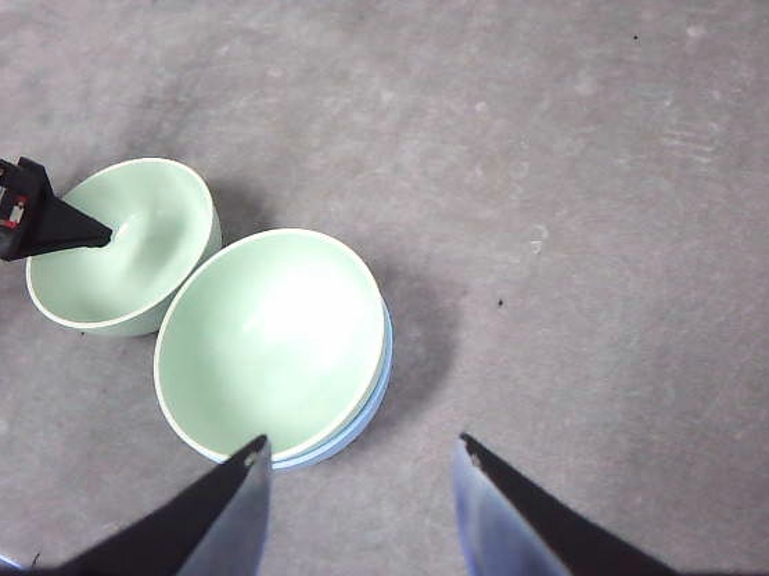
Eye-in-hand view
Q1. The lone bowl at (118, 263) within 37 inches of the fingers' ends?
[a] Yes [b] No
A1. [a] Yes

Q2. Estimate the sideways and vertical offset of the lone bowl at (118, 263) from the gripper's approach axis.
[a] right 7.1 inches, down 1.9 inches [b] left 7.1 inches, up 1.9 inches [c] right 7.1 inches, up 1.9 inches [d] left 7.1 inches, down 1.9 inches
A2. [d] left 7.1 inches, down 1.9 inches

